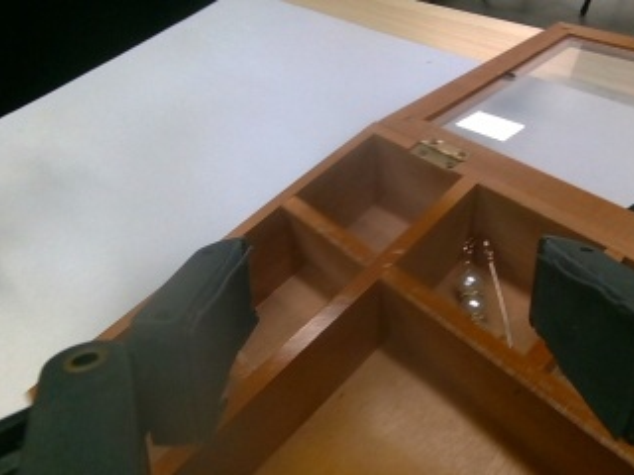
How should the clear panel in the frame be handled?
Gently, without pressing hard on it.

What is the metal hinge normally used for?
It joins two parts so that one can swing open and shut.

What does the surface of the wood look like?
It is brown and fairly smooth, with a slight shine along the edges.

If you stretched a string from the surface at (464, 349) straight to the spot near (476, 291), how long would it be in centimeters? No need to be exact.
approximately 6 centimeters

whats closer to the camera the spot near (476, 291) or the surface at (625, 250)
the surface at (625, 250)

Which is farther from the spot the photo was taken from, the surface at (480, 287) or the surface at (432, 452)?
the surface at (480, 287)

